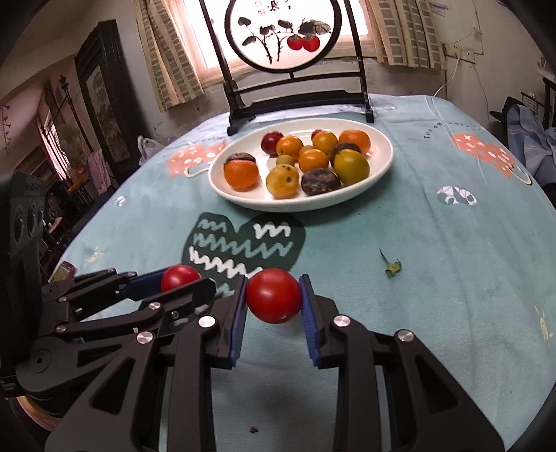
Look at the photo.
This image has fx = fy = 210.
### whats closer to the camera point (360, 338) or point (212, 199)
Point (360, 338).

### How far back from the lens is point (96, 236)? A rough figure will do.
Around 322 millimetres.

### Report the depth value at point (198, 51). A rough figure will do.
Around 956 millimetres.

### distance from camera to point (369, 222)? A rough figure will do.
Around 190 millimetres.

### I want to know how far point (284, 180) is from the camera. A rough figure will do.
Around 223 millimetres.

